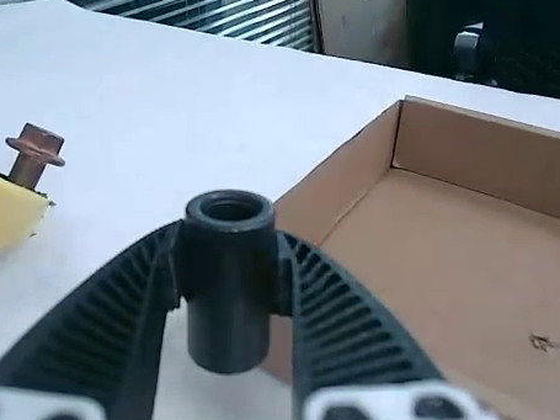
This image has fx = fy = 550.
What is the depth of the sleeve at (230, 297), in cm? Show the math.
Physical span ≈ 4.2 cm
Edge pixels: (230, 190), (230, 373)
Apparent span = 373 - 190 = 183 px
Distance = focal length * physical span / apparent span = 550 * 4.2 / 183 = 12.6 cm
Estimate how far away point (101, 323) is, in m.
0.096
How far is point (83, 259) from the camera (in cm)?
26.2
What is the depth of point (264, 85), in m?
0.424
